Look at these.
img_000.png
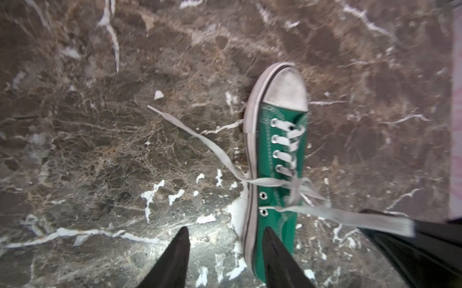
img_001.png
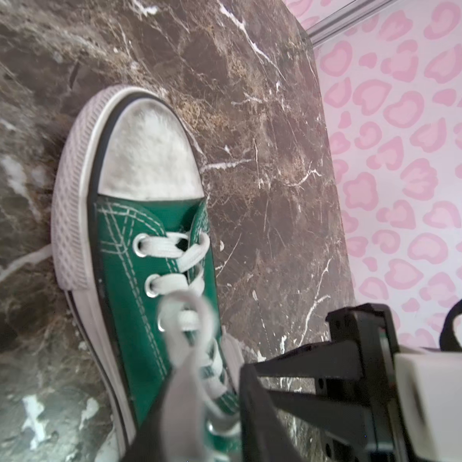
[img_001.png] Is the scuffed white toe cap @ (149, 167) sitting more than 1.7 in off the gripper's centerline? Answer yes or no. yes
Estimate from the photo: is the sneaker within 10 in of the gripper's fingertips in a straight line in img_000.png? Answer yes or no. yes
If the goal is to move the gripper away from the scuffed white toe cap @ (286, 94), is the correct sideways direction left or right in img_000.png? left
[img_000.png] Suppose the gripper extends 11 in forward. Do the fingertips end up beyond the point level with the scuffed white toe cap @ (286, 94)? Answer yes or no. yes
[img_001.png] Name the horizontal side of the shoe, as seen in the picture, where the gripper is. right
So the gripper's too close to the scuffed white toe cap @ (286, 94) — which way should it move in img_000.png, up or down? down
